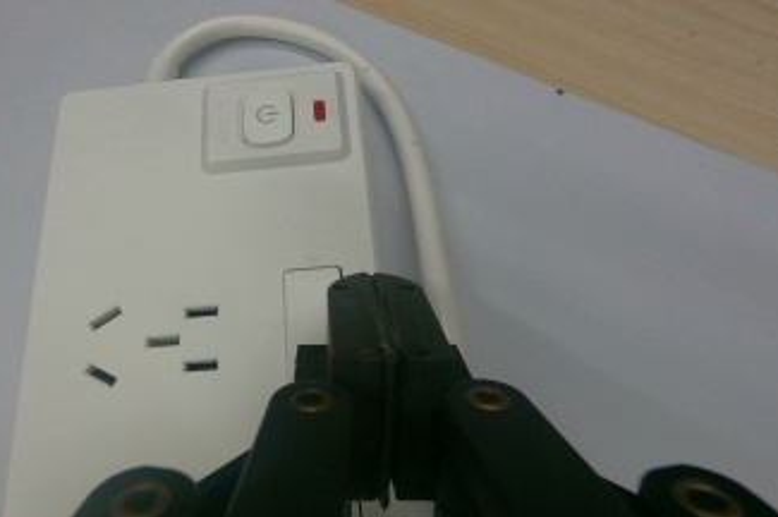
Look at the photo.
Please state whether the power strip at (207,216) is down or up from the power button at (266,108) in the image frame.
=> down
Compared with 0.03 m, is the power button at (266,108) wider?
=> no
